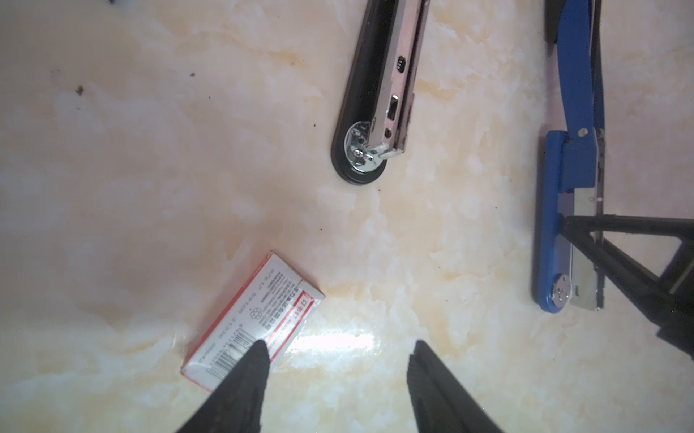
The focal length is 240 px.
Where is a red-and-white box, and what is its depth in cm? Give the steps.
Location: (266, 313)
Edge pixels: (223, 310), (280, 355)
Size in pixels = sqrt((280 - 223)^2 + (355 - 310)^2) = 73 px
Actual size ≈ 4.0 cm
Distance = focal length * actual size / size in pixels = 240 * 4.0 / 73 = 13.2 cm
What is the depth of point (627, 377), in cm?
30.2
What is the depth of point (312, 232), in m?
0.150
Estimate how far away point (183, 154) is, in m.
0.124
